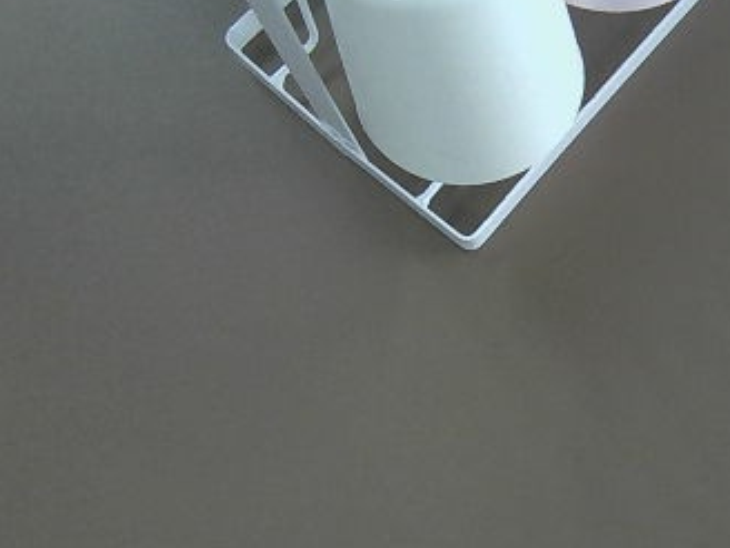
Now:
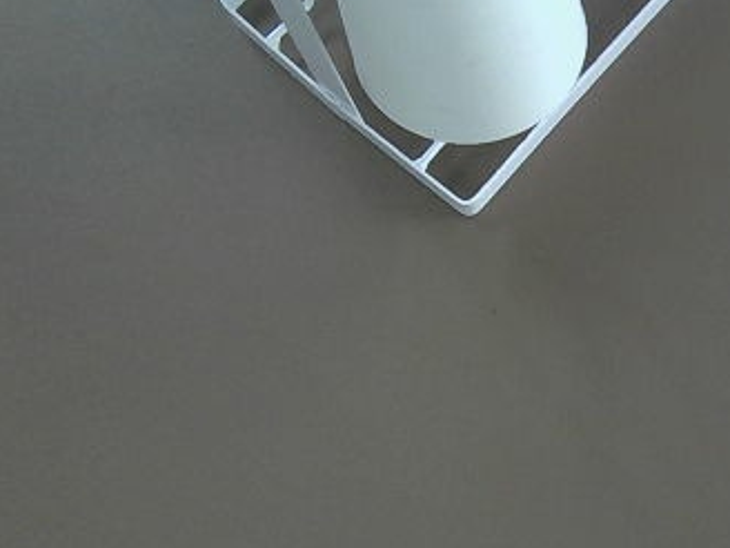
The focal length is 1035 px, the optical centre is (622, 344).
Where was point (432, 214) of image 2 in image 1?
[435, 249]
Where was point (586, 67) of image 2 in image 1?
[585, 103]
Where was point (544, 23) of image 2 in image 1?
[539, 67]
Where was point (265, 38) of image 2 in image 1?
[269, 77]
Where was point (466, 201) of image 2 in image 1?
[467, 237]
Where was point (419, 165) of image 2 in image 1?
[421, 201]
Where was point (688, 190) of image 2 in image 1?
[687, 222]
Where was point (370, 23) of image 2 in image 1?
[369, 70]
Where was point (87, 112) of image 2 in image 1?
[96, 150]
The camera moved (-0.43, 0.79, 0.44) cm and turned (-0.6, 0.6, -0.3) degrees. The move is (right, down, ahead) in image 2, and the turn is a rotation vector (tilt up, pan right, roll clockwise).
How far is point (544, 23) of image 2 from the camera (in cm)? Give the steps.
Same point in image 1: (539, 67)
Lens distortion: small
Corrected for the turn = (539, 67) rotated by (0.6, -0.6, 0.3) degrees = (529, 55)
Disparity in y = 55 - 23 = 32 px
Pixels from centre = 55 - 344 = -289 px
Depth = (focal length × move down - pixels from centre × move ahead) / disparity = (1035 × 0.79 - (-289) × 0.44) / 32 = (817.65 - (-127.16)) / 32 = 944.81 / 32 = 29.5 cm
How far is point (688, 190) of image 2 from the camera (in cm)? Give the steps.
Same point in image 1: (687, 222)
Lens distortion: small
Corrected for the turn = (687, 222) rotated by (0.6, -0.6, 0.3) degrees = (677, 211)
Disparity in y = 211 - 190 = 21 px
Pixels from centre = 211 - 344 = -133 px
Depth = (focal length × move down - pixels from centre × move ahead) / disparity = (1035 × 0.79 - (-133) × 0.44) / 21 = (817.65 - (-58.52)) / 21 = 876.17 / 21 = 41.7 cm
